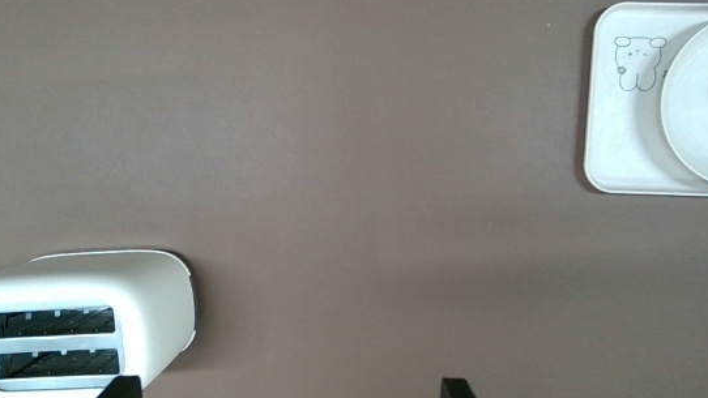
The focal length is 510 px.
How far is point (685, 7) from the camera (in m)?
0.587
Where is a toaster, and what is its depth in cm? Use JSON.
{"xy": [58, 329], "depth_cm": 52.2}
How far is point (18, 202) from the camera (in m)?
0.641
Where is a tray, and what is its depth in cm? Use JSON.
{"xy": [622, 127], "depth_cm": 60.0}
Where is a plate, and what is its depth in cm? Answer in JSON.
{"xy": [698, 114], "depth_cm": 59.6}
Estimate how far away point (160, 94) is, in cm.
62.3
